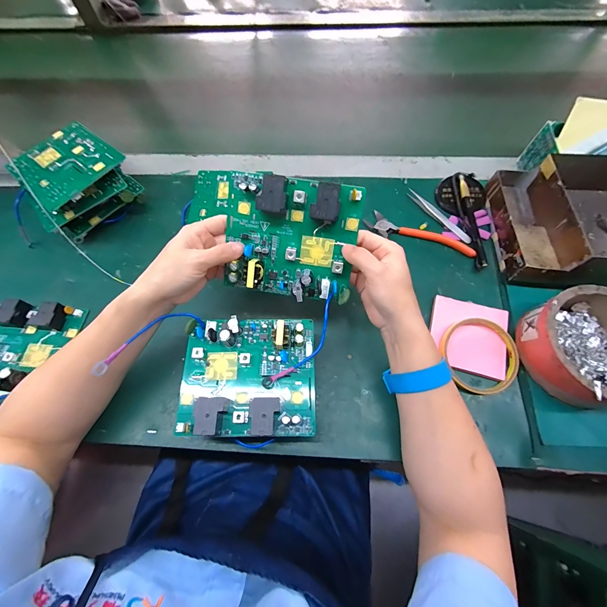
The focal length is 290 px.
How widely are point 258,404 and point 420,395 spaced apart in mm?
148

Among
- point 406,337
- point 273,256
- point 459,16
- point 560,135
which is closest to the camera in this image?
point 406,337

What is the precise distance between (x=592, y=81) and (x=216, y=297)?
0.794m

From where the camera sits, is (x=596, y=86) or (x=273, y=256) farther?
(x=596, y=86)

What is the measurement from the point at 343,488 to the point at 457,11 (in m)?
0.997

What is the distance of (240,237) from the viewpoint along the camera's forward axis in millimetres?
292

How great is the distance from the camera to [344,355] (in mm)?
346

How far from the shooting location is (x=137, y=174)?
46.7 cm

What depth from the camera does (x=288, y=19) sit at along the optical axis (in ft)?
2.135

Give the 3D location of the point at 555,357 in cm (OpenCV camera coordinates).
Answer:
(25.3, 5.5, 28.9)

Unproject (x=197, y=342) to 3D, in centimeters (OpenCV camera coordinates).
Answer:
(-11.2, 4.1, 30.1)

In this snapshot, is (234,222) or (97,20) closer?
(234,222)

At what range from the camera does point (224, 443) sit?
0.310 meters

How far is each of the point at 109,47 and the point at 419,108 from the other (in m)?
0.705

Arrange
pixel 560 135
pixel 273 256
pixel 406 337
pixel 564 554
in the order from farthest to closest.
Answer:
1. pixel 564 554
2. pixel 560 135
3. pixel 273 256
4. pixel 406 337

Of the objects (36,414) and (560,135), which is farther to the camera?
(560,135)

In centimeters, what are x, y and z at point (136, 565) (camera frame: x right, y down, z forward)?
(-13.0, 20.5, 22.5)

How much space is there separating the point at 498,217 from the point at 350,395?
307mm

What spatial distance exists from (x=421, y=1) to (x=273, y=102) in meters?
0.479

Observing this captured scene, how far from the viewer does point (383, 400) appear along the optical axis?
332 millimetres

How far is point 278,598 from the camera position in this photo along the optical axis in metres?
0.204

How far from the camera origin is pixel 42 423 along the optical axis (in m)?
0.269

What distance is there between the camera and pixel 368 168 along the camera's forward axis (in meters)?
0.459
